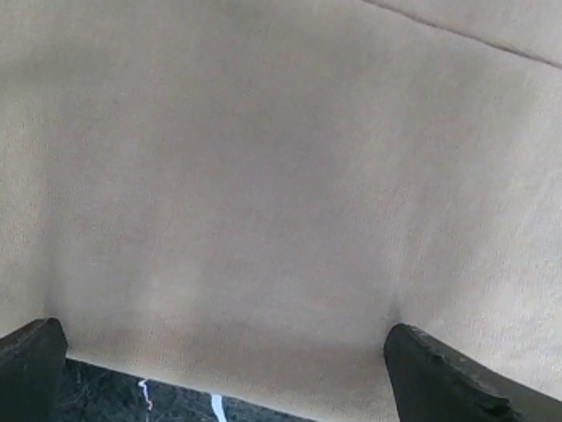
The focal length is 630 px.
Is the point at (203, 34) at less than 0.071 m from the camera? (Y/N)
N
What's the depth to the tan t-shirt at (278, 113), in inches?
About 5.3 in
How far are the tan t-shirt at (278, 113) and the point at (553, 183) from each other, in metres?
About 0.064 m
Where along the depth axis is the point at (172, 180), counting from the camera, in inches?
About 5.4 in
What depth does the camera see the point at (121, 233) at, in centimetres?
About 14.1 cm
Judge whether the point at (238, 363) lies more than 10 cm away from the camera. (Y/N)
Y
